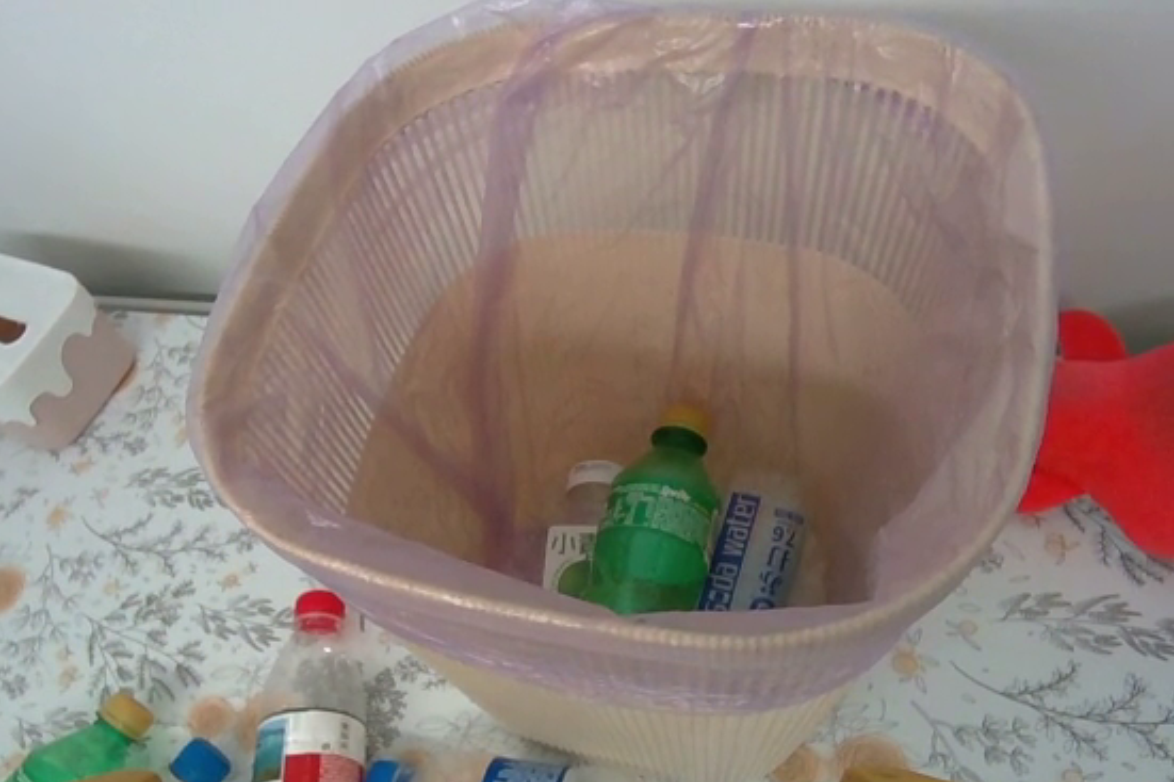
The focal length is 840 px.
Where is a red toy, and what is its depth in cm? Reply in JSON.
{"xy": [1106, 448], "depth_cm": 44.7}
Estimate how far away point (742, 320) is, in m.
0.422
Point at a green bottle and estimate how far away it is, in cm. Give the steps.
Position in the image: (653, 548)
Edge pixels: (607, 501), (714, 521)
Size in the image = sqrt((714 - 607)**2 + (521 - 501)**2) = 109 px
Actual size ~ 5.7 cm
Distance from the camera = focal length * actual size / size in the image = 840 * 5.7 / 109 = 43.9 cm
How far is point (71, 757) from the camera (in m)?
0.498
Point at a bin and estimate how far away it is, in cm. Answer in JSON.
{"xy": [567, 218], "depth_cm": 40.1}
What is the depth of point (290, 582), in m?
0.585
